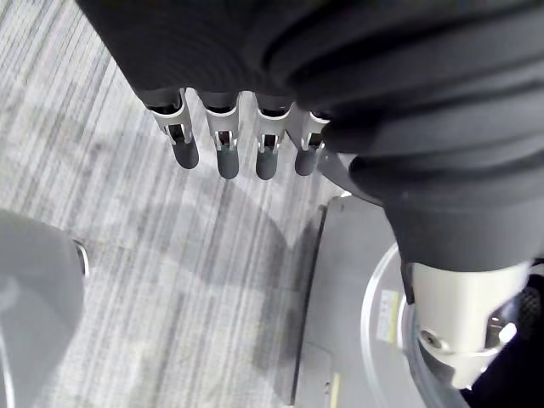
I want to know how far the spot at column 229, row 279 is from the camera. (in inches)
About 23.1 in

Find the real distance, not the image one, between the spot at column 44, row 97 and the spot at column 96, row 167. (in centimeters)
About 15.1 cm

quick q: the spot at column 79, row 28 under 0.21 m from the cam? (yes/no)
No

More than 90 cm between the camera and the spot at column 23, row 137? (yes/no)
No

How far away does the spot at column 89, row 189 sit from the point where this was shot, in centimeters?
About 48.0 cm

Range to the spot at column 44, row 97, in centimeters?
About 46.4 cm

